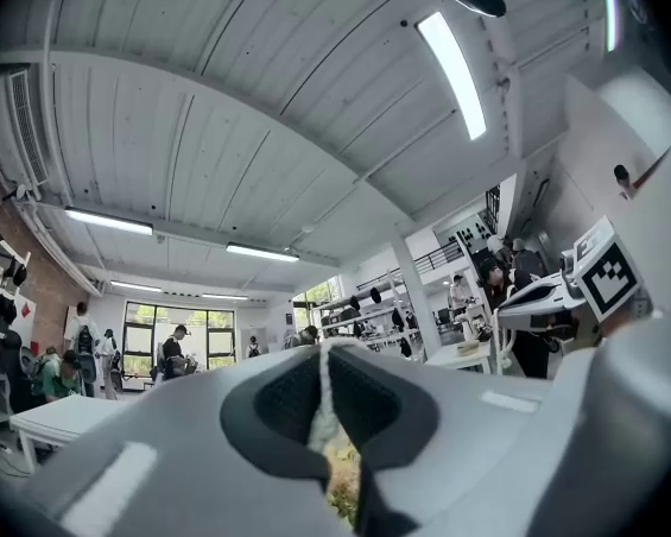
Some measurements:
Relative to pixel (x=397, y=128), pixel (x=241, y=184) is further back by 0.8 feet.
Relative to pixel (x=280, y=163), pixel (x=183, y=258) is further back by 3.6 feet.
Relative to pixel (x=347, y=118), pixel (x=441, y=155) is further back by 1.8 feet.
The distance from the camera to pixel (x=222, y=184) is 5.6 feet.
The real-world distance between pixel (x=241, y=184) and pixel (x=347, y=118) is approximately 4.5 feet.
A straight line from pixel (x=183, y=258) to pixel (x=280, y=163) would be 9.0 feet long.
